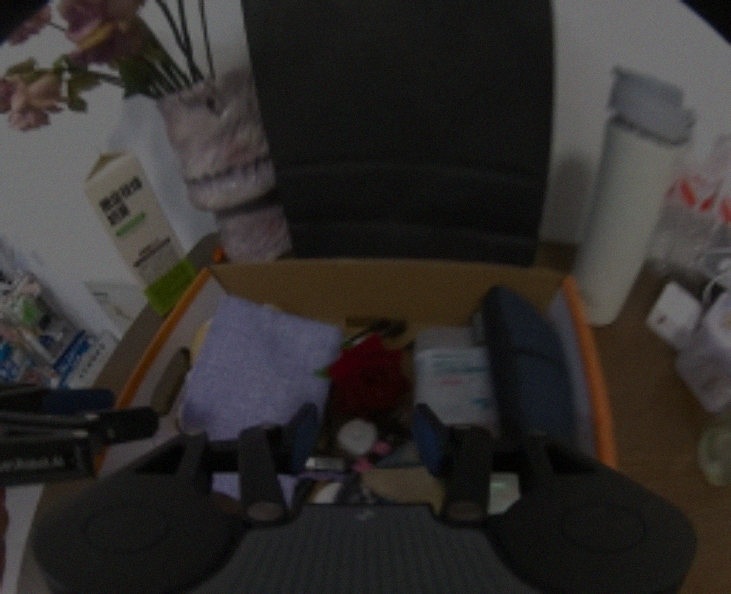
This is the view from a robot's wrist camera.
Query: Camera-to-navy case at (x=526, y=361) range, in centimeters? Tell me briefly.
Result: Somewhere near 17.8 centimetres.
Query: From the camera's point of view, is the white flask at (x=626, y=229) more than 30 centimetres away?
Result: No.
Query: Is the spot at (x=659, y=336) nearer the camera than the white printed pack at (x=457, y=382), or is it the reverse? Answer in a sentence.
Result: The white printed pack at (x=457, y=382) is closest.
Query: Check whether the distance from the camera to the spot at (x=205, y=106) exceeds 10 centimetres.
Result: Yes.
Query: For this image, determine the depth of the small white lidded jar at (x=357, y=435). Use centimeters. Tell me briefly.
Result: About 23.1 centimetres.
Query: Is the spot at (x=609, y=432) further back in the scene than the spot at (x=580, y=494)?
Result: Yes.
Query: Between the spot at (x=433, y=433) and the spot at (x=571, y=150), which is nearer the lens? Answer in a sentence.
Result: Pretty sure it's the spot at (x=433, y=433).
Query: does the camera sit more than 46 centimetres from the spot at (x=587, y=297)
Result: No.
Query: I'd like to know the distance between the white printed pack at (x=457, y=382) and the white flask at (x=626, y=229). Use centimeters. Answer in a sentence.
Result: They're about 18.2 centimetres apart.
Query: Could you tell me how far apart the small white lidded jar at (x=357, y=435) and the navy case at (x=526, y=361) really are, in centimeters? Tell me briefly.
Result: Estimated: 12.4 centimetres.
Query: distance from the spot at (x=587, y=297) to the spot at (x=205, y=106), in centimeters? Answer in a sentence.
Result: That's roughly 39.8 centimetres.
